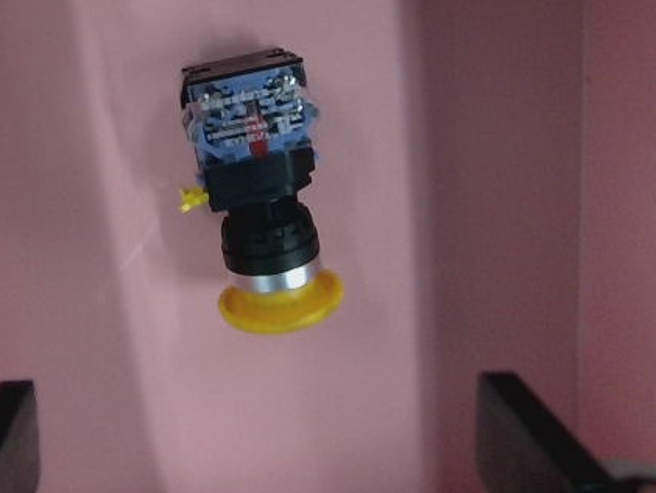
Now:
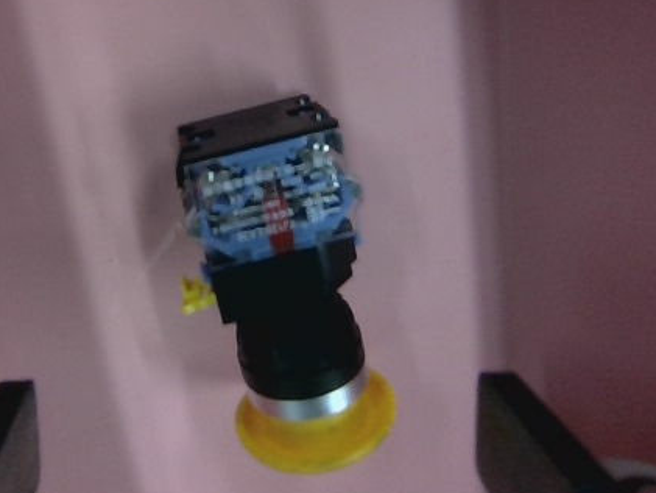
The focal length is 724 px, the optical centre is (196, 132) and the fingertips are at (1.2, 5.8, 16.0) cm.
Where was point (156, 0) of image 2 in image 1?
out of view
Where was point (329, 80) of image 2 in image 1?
[298, 40]
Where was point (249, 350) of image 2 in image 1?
[231, 240]
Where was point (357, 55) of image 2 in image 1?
[320, 20]
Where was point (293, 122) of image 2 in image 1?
[270, 60]
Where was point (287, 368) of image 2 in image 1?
[259, 251]
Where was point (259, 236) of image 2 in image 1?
[241, 143]
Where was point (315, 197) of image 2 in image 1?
[284, 115]
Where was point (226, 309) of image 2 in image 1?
[215, 202]
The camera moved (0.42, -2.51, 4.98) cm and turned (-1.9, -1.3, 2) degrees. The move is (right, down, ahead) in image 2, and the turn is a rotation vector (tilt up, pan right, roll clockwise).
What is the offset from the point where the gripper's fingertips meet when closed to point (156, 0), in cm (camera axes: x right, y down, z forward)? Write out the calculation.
Same point in image 1: out of view, so can't triangulate
Depth by eye ≈ 16.2 cm
Right of the camera = (x - centre x) × depth / focal length = (156 - 196) × 16.2 / 724 = -0.9 cm
Down from the camera = (y - centre y) × depth / focal length = (0 - 132) × 16.2 / 724 = -3.0 cm
Offset = (right, down, depth) - fingertips = (-0.9, -3.0, 16.2) - (1.2, 5.8, 16.0) = (-2.1, -8.8, 0.2) cm
Would closing now pinch that exact spot? no
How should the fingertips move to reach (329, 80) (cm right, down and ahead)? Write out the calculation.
Same point in image 1: (298, 40)
Lens distortion: small
Corrected for the turn = (298, 40) rotated by (1.9, 1.3, -2) degrees = (312, 11)
Disparity in y = 11 - 80 = -69 px
Pixels from centre = 11 - 132 = -121 px
Depth = (focal length × move down - pixels from centre × move ahead) / disparity = (724 × (-2.51) - (-121) × 4.98) / (-69) = (-1817.24 - (-602.58)) / (-69) = -1214.66 / (-69) = 17.6 cm
Right of the camera = (x - centre x) × depth / focal length = (329 - 196) × 17.6 / 724 = 3.2 cm
Down from the camera = (y - centre y) × depth / focal length = (80 - 132) × 17.6 / 724 = -1.3 cm
Offset = (right, down, depth) - fingertips = (3.2, -1.3, 17.6) - (1.2, 5.8, 16.0) = (2.0, -7.1, 1.6) cm
Would closing now pinch that exact spot? no
